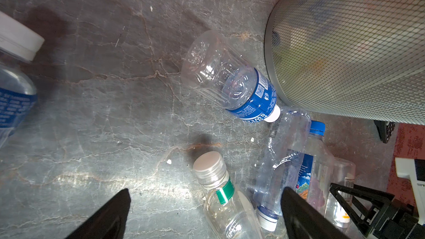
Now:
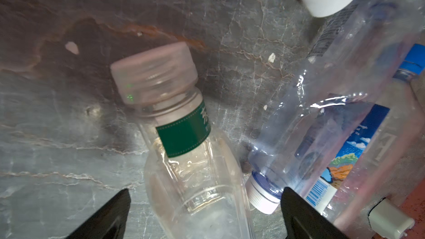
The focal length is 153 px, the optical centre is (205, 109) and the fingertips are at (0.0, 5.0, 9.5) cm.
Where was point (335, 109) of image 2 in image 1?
[289, 162]
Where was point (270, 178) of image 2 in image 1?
[267, 207]
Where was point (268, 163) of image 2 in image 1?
[264, 198]
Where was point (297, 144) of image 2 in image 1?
[278, 183]
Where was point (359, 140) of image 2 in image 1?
[306, 174]
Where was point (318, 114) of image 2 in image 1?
[282, 165]
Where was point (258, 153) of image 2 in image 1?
[258, 194]
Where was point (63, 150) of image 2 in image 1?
[161, 214]
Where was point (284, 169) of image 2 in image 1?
[275, 200]
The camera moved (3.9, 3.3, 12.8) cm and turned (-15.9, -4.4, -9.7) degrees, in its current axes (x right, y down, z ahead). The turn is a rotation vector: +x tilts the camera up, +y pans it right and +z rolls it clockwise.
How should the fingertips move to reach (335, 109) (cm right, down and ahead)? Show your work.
Same point in image 1: (289, 162)
Lens distortion: small
Corrected for the turn = (289, 162) rotated by (15.9, 4.4, 9.7) degrees = (292, 133)
Disparity in x = 292 - 335 = -43 px
Pixels from centre = 292 - 205 = 87 px
Depth = (focal length × move right - pixels from centre × move ahead) / disparity = (153 × 3.9 - 87 × 12.8) / (-43) = (596.7 - 1113.6) / (-43) = -516.9 / (-43) = 12.0 cm
Right of the camera = (x - centre x) × depth / focal length = (335 - 205) × 12.0 / 153 = 10.2 cm
Down from the camera = (y - centre y) × depth / focal length = (109 - 109) × 12.0 / 153 = 0.0 cm
From the fingertips = (right, down, depth) - fingertips = (10.2, 0.0, 12.0) - (0.0, 5.0, 9.5) = (10.2, -5.0, 2.5) cm
Between the fingers? no
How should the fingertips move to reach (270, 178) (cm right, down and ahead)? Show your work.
Same point in image 1: (267, 207)
Lens distortion: small, but non-square pixels can throw off triangulation
Depth ≈ 12.7 cm
Right of the camera ≈ 5.4 cm
Down from the camera ≈ 5.4 cm
From the fingertips = (right, down, depth) - fingertips = (5.4, 5.4, 12.7) - (0.0, 5.0, 9.5) = (5.4, 0.4, 3.2) cm
Between the fingers? no
